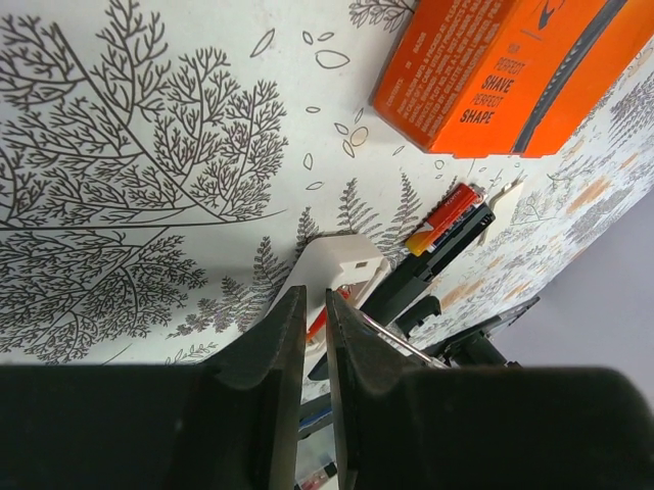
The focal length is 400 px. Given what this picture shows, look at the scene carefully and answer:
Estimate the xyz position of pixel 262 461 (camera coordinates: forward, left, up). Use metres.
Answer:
(0.065, 0.009, -0.035)

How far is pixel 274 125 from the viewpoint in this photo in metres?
0.106

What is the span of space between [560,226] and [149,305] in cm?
43.6

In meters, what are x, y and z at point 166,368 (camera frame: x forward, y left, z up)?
(0.034, 0.013, -0.010)

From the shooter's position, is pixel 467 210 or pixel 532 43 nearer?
pixel 532 43

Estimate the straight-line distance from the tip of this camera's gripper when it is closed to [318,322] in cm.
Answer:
2.4

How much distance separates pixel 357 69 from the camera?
108 mm

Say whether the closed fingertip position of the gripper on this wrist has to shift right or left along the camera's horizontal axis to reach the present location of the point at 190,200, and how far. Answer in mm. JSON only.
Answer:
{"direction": "left", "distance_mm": 33}

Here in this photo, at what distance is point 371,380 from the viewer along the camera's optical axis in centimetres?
6.7

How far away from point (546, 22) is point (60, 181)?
0.122 m

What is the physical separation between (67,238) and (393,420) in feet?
0.288

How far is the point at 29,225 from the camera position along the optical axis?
3.41 inches

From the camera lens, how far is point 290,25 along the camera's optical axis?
88 millimetres

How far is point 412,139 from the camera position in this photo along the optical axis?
11.2 centimetres

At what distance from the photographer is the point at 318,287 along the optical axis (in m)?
0.153

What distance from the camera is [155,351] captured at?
15.1cm

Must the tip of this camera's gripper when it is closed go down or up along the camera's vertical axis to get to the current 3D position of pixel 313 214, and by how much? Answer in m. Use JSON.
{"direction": "up", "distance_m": 0.030}

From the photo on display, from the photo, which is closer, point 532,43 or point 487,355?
point 532,43

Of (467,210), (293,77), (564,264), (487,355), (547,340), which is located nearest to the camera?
(293,77)

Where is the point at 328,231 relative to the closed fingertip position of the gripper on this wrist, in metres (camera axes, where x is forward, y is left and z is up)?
(0.011, -0.005, 0.025)

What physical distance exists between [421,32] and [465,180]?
111 mm

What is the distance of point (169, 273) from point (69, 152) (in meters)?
0.051

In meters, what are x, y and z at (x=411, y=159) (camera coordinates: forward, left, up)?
(0.157, -0.036, 0.035)

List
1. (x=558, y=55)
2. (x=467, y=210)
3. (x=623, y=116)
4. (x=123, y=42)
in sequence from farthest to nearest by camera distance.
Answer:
1. (x=623, y=116)
2. (x=467, y=210)
3. (x=558, y=55)
4. (x=123, y=42)

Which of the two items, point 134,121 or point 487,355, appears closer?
point 134,121

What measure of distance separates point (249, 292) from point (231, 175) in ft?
0.205

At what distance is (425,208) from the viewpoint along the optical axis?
0.647 feet
